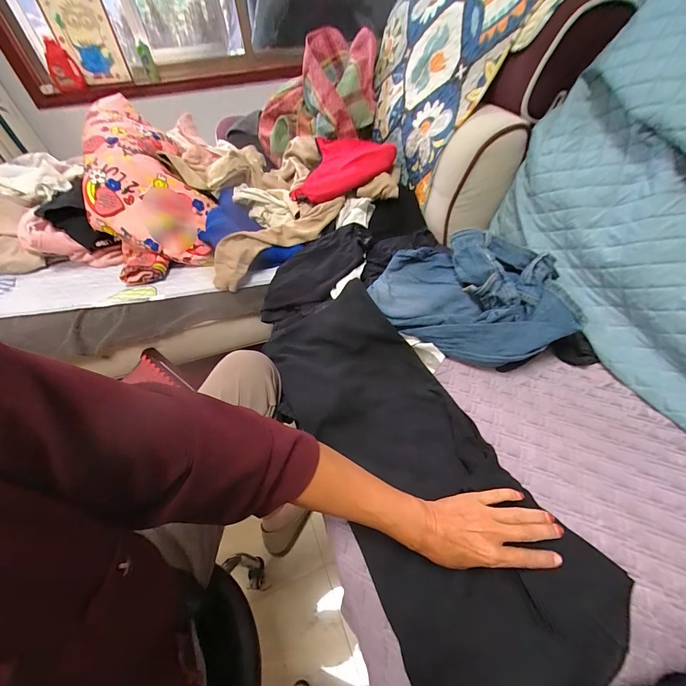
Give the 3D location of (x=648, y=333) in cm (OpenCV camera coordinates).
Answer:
(53.9, -1.7, 56.3)

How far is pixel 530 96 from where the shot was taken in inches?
25.76

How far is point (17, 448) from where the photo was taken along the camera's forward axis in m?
0.174

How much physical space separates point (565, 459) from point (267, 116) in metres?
1.588

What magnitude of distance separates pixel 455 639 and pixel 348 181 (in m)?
0.971

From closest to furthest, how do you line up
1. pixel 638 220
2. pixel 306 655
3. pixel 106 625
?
1. pixel 106 625
2. pixel 638 220
3. pixel 306 655

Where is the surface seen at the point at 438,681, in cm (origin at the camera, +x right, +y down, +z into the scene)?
(10.6, 37.6, 35.5)

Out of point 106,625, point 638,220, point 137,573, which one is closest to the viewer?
point 106,625

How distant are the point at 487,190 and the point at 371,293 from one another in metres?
0.399

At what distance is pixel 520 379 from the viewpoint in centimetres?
58.7

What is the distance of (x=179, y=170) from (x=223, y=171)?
0.486 feet

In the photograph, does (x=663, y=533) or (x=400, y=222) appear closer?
(x=663, y=533)

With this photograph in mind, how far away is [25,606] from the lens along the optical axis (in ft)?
0.556

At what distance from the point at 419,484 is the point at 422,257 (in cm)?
43.1

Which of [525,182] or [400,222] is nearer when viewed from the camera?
[525,182]

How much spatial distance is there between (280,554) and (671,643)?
0.695 metres

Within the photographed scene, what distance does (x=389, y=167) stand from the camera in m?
0.942

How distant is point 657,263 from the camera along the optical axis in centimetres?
51.8

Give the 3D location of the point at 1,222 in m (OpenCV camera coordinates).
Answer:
(-0.988, -0.349, 0.922)

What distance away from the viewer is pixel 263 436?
0.318m

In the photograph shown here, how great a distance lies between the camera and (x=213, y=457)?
27.8 centimetres

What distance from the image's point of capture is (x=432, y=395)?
557mm

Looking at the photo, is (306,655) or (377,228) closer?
(306,655)
